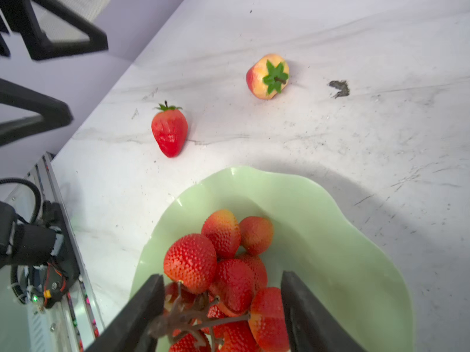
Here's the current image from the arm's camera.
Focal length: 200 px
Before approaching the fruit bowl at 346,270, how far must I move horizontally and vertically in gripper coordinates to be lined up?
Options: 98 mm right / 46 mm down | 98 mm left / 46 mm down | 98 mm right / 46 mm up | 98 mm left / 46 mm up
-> 98 mm right / 46 mm down
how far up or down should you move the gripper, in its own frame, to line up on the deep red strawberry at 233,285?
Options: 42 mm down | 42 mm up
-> 42 mm down
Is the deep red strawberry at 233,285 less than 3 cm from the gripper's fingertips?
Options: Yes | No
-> No
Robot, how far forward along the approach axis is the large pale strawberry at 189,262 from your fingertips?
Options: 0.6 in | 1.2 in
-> 1.2 in
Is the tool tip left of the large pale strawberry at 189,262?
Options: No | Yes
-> No
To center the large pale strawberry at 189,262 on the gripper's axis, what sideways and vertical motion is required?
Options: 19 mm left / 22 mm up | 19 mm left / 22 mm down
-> 19 mm left / 22 mm down
